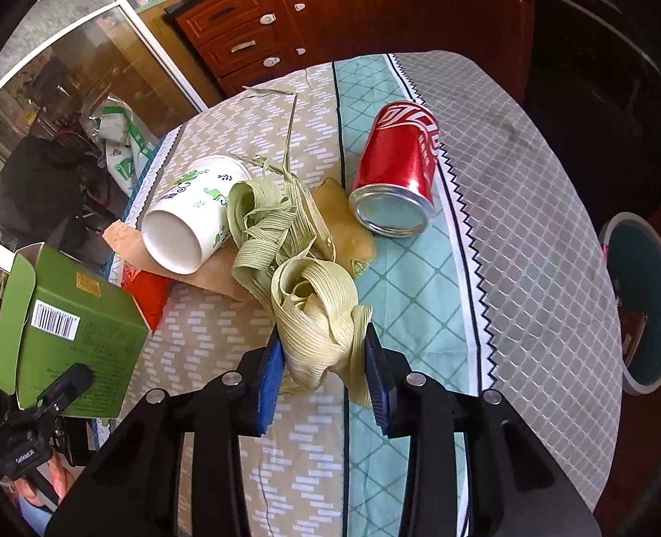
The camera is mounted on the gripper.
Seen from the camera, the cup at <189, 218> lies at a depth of 14.1 centimetres.
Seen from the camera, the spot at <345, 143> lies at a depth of 23.1 centimetres.
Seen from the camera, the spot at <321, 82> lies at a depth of 29.0 centimetres.
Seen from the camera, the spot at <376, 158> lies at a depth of 15.0 centimetres.
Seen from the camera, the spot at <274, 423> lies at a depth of 15.4 centimetres.
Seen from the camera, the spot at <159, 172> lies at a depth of 33.2 centimetres.
